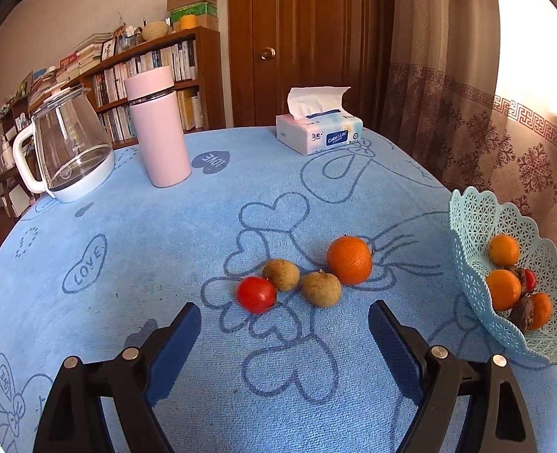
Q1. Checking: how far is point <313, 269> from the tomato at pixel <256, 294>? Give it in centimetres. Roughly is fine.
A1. 6

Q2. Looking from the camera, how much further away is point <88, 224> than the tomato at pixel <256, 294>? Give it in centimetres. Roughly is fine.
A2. 8

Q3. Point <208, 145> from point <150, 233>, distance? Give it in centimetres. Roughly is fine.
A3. 23

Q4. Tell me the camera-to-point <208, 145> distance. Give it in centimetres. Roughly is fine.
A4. 39

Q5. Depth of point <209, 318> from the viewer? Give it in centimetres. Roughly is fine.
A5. 16

